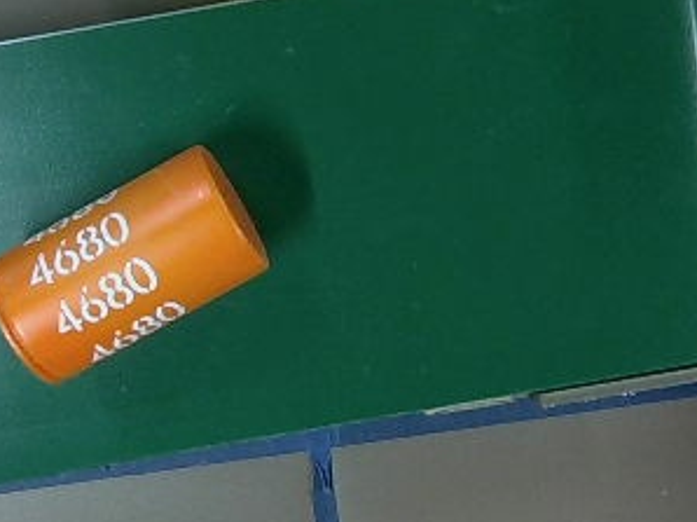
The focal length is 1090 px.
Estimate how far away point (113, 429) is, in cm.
38.5
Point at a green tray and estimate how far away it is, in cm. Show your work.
Location: (475, 158)
Edge pixels: (84, 31), (156, 453)
Apparent size = sqrt((156 - 84)**2 + (453 - 31)**2) = 428 px
True size ~ 14.8 cm
Depth = focal length * true size / apparent size = 1090 * 14.8 / 428 = 37.7 cm
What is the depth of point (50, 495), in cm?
46.4
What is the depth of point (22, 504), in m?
0.46
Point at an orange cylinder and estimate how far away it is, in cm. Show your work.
Location: (162, 244)
Edge pixels: (4, 334), (239, 202)
Apparent size = sqrt((239 - 4)**2 + (334 - 202)**2) = 270 px
True size ~ 8.7 cm
Depth = focal length * true size / apparent size = 1090 * 8.7 / 270 = 35.1 cm
